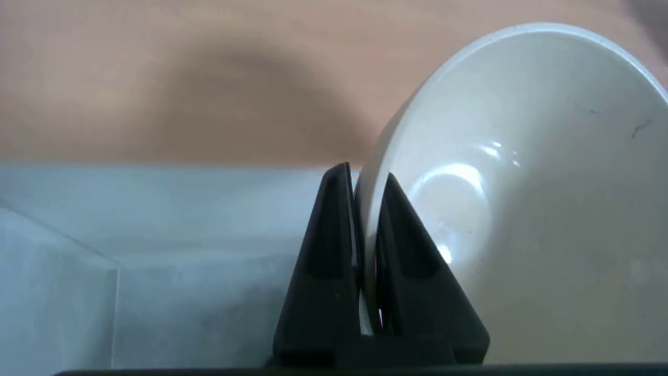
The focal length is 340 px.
How far into the scene is the bowl wall seen at <543, 188>, counting from the camera? (in millimeters) Just the number.
157
Tell me the distance from the camera to the surface at <429, 48>. (in millimeters) Just the number.
264
Tell me how far into the scene the surface at <534, 288> sits, measured from the camera. (in millimeters) Just the number.
152
